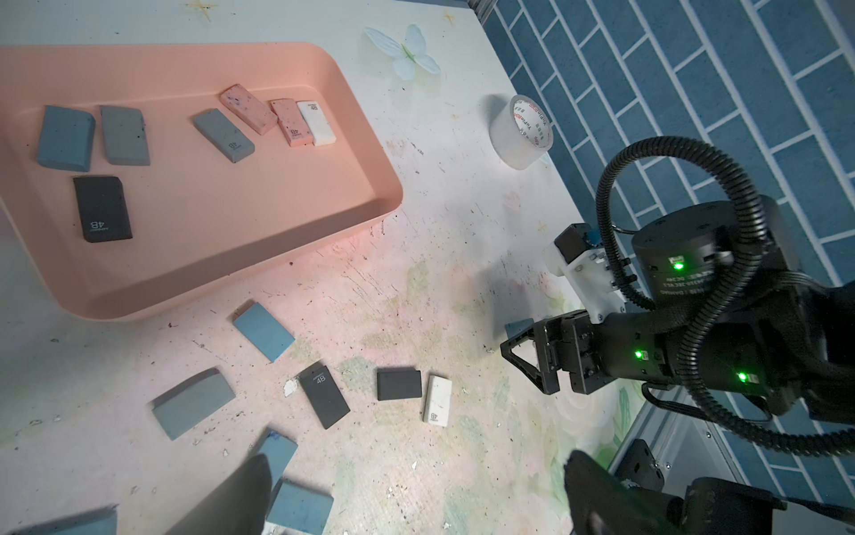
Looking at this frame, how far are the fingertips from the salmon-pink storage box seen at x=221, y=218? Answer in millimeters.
That's about 264 millimeters.
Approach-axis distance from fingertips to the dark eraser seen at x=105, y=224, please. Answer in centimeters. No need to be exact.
I'd say 15 centimeters.
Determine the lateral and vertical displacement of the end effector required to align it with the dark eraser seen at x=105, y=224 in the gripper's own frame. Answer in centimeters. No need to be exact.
To line the gripper up with the dark eraser seen at x=105, y=224 in its own frame, it should move 23 centimeters to the left and 3 centimeters up.
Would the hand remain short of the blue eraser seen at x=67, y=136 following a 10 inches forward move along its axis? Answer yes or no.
no
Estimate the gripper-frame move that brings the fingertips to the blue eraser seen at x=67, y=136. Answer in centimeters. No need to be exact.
Measured from the fingertips in gripper coordinates, the blue eraser seen at x=67, y=136 lies 26 centimeters to the left, 8 centimeters up and 19 centimeters forward.
